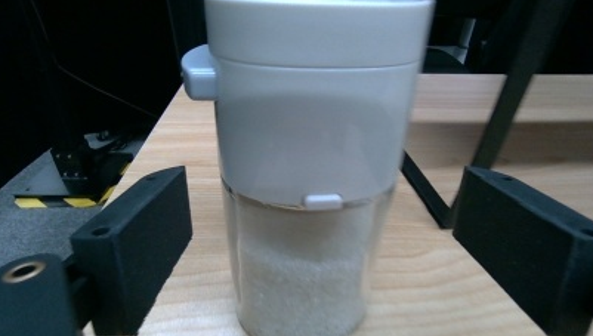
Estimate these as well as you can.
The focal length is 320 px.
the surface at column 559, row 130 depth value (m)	0.348
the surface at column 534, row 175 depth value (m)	0.269
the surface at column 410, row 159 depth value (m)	0.281
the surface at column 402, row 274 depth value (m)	0.177
